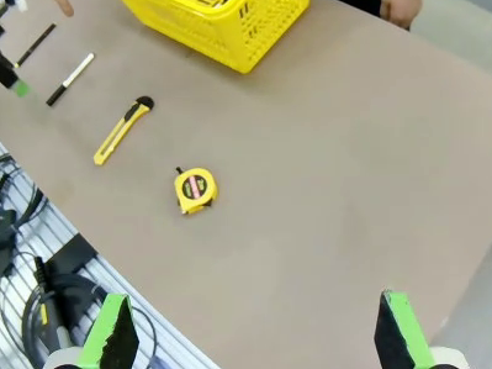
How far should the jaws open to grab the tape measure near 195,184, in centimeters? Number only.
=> 6.1
